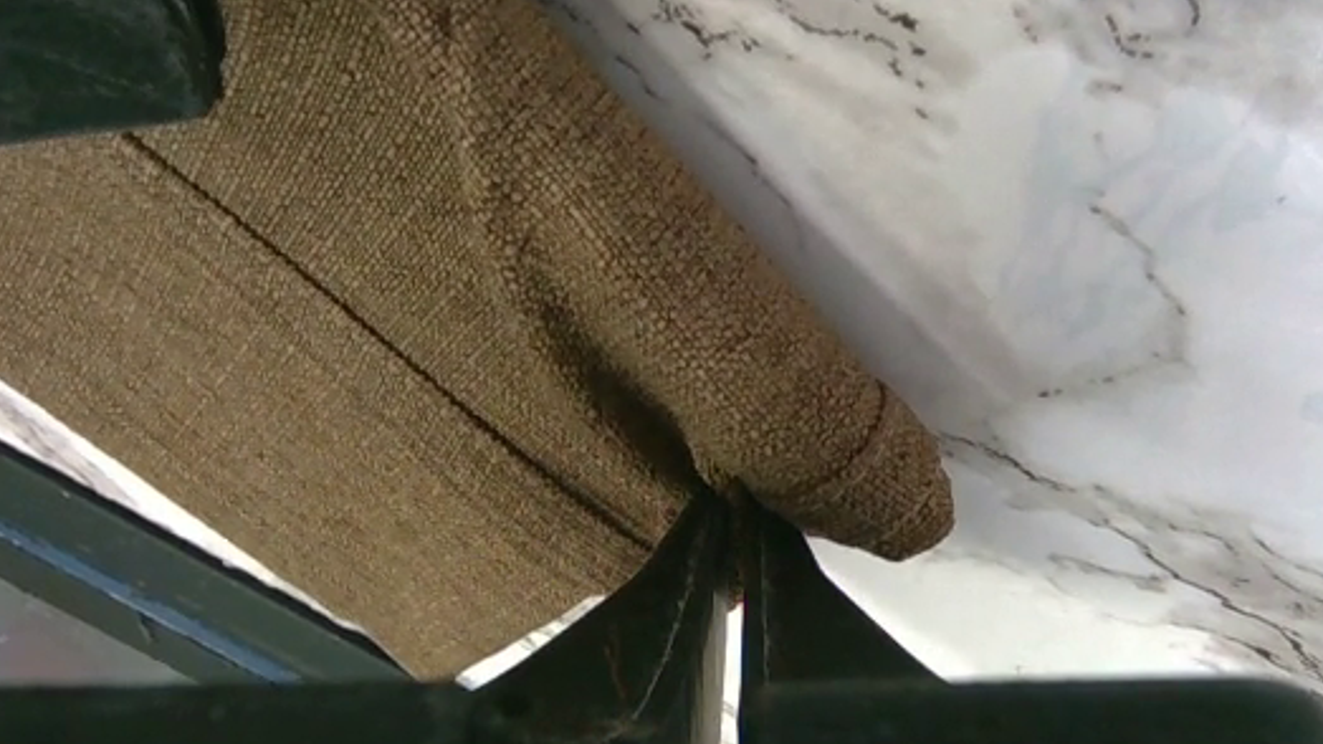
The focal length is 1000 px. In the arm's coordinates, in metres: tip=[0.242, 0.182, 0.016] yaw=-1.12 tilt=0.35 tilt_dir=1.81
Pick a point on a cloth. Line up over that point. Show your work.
Cloth: pixel (411, 315)
Going straight down, the gripper lands at: (754, 483)
Gap right in the image ≈ -0.047 m
Gap up in the image ≈ 0.029 m
Image right, in the arm's axes = (cos(yaw), sin(yaw)) = (cos(-1.12), sin(-1.12)) = (0.436, -0.900)
Image up, in the arm's axes = (-sin(yaw), cos(yaw)) = (0.900, 0.436)
Move = gap right × image right + gap up × image up = -0.047 × (0.436, -0.900) + 0.029 × (0.900, 0.436) = (0.006, 0.055) m
Target = tip + move = (0.242, 0.182) + (0.006, 0.055) = (0.248, 0.237) m
Distance to move = √(0.006² + 0.055²) = 0.055 m
Lined up before moving (within 0.02 m)? 0.055 ≥ 0.02, so no
